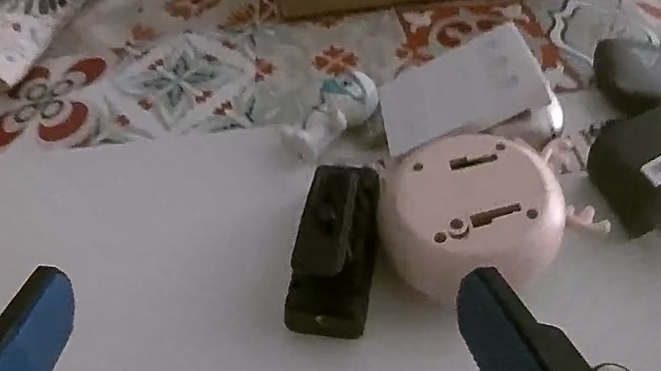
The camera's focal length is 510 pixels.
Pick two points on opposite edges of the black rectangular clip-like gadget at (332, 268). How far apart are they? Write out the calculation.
True span: about 6.1 cm
Edges: (323, 336), (347, 166)
Span in the image = sqrt((347 - 323)^2 + (336 - 166)^2) = 172 px
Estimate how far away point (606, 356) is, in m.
0.144
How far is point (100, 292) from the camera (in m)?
0.203
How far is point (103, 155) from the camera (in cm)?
26.4
